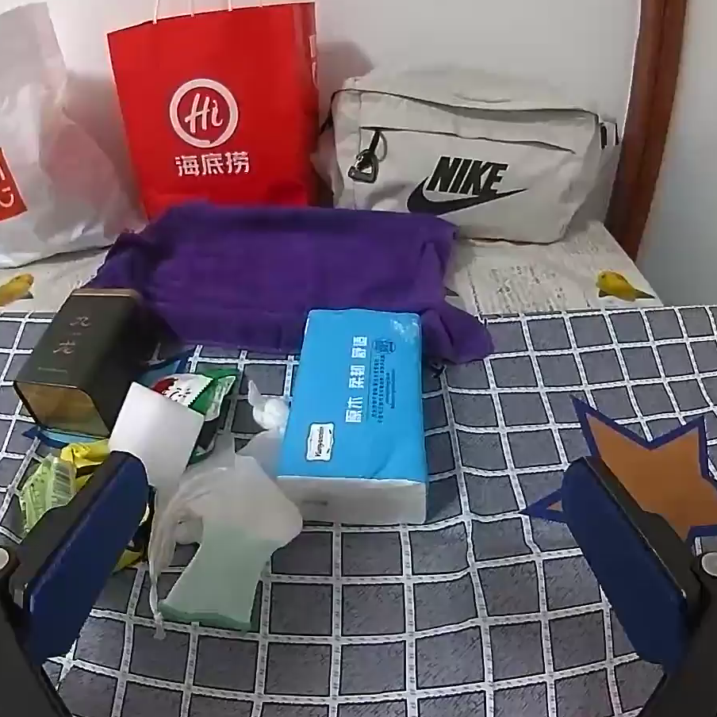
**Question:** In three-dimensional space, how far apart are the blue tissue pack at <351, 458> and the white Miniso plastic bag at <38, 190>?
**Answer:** Around 0.485m.

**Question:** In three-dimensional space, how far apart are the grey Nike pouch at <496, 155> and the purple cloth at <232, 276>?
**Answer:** Around 0.332m.

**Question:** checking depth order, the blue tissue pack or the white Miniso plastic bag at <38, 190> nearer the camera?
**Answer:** The blue tissue pack.

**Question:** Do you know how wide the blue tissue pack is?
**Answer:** Around 0.084m.

